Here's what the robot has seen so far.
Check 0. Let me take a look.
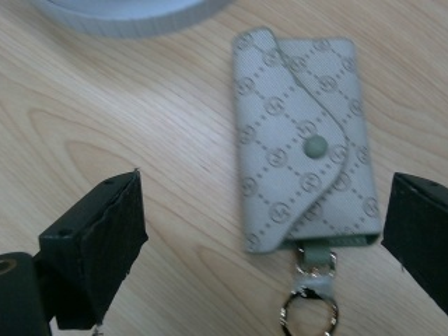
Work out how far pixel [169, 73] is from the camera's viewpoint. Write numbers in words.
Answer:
Seven inches.
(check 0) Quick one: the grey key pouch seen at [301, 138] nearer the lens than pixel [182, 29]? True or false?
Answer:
True.
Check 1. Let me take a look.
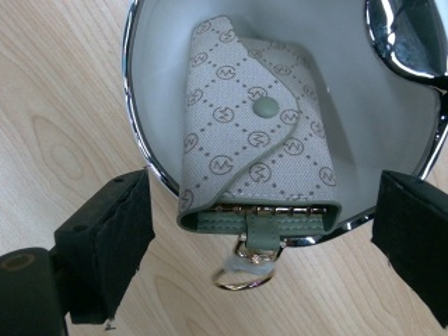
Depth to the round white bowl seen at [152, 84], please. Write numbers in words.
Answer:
Six inches.
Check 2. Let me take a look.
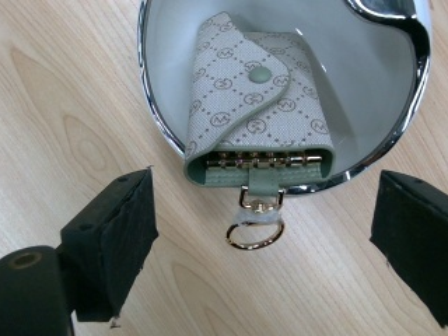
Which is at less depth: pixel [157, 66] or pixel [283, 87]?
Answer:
Pixel [283, 87].
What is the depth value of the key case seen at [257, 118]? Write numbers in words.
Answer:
Five inches.
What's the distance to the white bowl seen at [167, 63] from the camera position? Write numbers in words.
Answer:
Seven inches.
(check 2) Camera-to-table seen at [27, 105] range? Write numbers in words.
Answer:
Eight inches.
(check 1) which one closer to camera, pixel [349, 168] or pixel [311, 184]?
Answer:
Pixel [311, 184].
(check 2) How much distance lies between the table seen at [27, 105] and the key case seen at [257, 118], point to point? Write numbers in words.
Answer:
Seven inches.
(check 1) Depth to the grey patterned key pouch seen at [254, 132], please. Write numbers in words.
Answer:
Five inches.
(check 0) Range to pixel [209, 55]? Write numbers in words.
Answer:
Seven inches.
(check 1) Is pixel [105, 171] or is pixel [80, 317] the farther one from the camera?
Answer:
Pixel [105, 171].
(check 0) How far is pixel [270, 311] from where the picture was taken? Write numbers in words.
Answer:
Six inches.
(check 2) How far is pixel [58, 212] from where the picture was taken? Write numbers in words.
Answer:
Eight inches.
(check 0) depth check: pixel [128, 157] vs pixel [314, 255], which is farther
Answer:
Pixel [128, 157].
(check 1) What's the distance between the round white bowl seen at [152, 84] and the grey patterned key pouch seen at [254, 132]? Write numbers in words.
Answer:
Two inches.
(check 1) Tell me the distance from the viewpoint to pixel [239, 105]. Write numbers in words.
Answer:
Five inches.
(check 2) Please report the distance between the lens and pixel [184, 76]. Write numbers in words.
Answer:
Seven inches.
